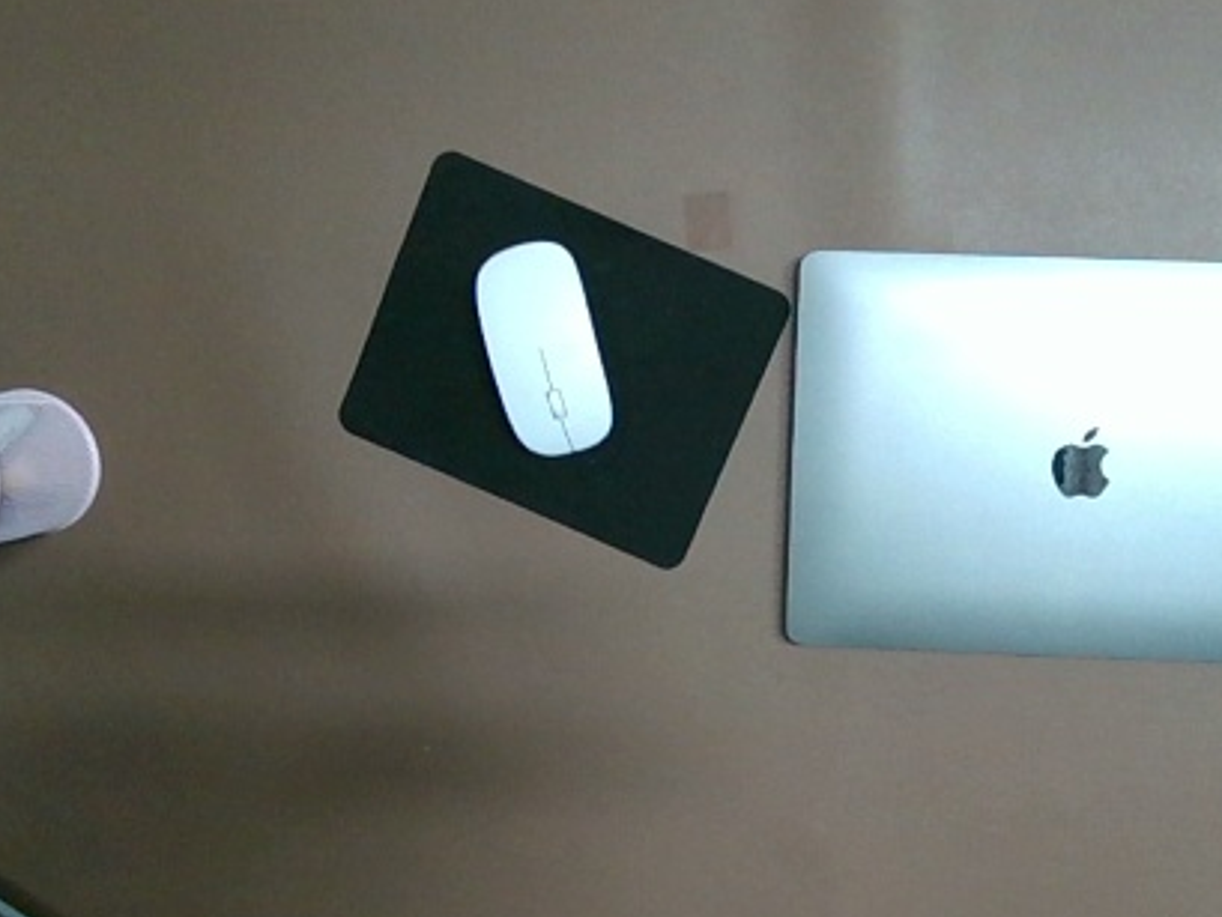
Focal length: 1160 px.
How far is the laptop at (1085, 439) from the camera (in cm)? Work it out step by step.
True span ≈ 21.0 cm
Edge pixels: (1077, 656), (1092, 260)
Apparent span = √((1092 - 1077)² + (656 - 260)²) = 396 px
Depth = focal length · true span / apparent span = 1160 · 21.0 / 396 = 61.5 cm
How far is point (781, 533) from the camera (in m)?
0.64
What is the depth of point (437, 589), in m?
0.65
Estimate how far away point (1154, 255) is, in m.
0.60
